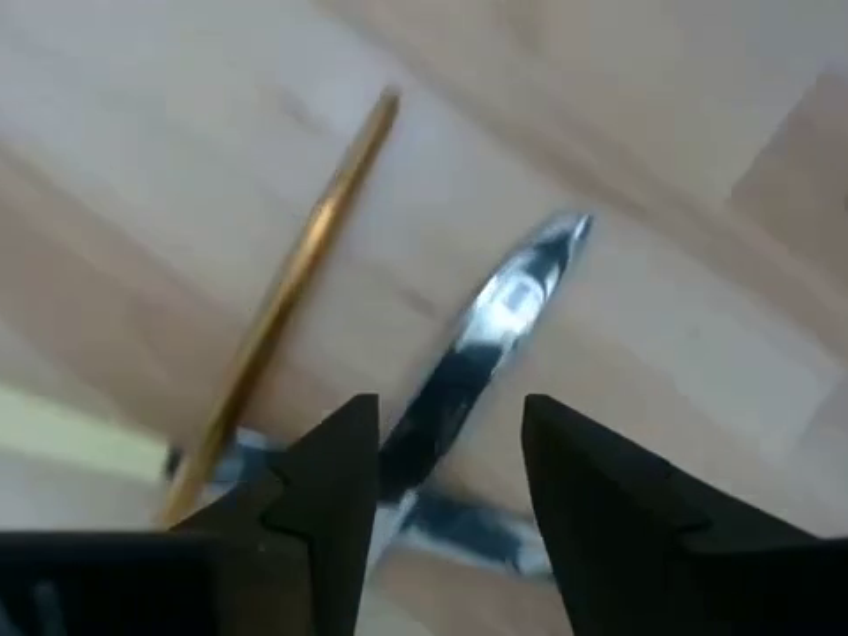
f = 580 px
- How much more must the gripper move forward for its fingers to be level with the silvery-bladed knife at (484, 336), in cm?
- 3.7cm
